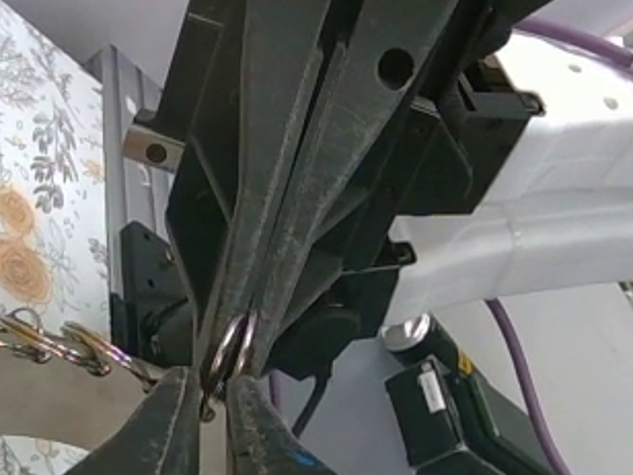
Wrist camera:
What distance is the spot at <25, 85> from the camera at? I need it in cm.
49.7 centimetres, roughly.
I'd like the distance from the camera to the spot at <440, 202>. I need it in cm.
It's about 33.7 centimetres away.
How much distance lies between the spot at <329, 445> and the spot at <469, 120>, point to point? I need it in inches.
I get 13.2 inches.
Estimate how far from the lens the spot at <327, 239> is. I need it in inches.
I'd say 8.7 inches.
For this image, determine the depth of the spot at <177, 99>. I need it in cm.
Somewhere near 22.4 centimetres.
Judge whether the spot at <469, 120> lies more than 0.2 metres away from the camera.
yes
